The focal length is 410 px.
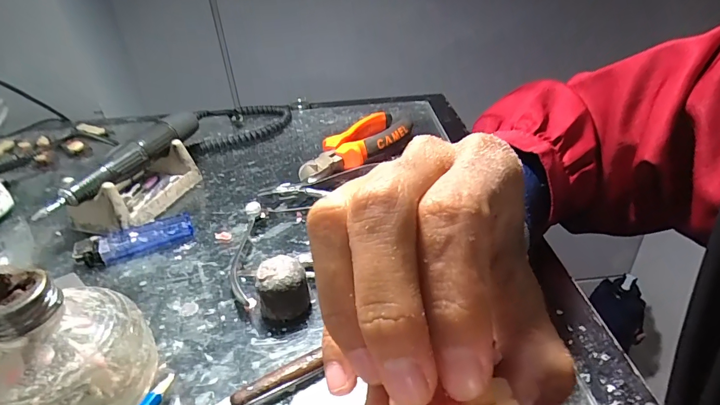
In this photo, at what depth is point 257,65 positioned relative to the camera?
3.070 feet

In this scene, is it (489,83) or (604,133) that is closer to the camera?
(604,133)

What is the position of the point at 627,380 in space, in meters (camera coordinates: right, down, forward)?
(0.134, 0.089, 0.207)

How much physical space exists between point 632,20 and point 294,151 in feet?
3.172

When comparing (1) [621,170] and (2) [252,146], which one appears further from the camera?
(2) [252,146]

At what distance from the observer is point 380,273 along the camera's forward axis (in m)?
0.090

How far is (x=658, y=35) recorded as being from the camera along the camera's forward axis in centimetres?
98.1

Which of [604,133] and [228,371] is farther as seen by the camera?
[604,133]

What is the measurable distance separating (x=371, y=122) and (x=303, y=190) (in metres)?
0.140

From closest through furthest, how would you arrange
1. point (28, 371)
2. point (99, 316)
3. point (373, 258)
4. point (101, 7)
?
point (373, 258)
point (28, 371)
point (99, 316)
point (101, 7)

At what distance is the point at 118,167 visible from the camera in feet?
1.111

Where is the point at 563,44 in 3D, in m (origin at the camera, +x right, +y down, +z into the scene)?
(0.501, -0.388, 1.016)

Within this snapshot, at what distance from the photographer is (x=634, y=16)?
3.207ft

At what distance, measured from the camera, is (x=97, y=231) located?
33.4 centimetres

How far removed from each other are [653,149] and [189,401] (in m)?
0.303

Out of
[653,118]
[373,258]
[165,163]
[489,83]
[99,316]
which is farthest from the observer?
[489,83]

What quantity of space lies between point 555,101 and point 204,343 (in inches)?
11.64

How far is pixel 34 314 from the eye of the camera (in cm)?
17.6

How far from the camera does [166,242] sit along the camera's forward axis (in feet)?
1.036

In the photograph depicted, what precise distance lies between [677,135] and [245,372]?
28.8 cm

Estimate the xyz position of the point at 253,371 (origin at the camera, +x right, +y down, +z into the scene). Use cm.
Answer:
(-5.7, 9.1, 22.2)

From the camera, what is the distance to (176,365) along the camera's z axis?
0.228 metres

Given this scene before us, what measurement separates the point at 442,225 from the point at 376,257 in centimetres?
1.7
